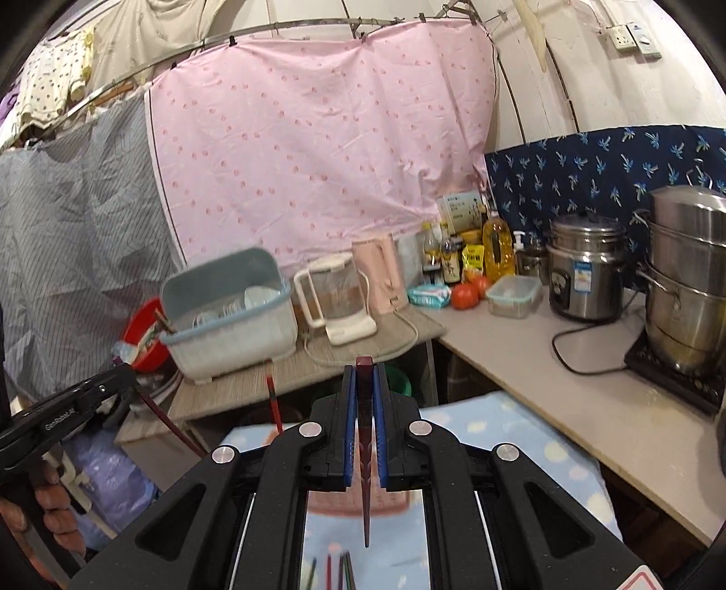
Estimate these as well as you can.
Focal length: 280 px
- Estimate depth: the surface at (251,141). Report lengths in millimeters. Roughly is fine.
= 757
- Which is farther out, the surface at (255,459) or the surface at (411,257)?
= surface at (411,257)
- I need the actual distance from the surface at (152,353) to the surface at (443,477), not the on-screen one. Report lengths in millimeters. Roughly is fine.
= 931
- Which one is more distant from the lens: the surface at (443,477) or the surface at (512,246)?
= surface at (512,246)
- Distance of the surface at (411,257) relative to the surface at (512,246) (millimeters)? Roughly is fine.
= 403
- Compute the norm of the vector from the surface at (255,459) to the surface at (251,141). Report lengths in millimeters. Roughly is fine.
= 966
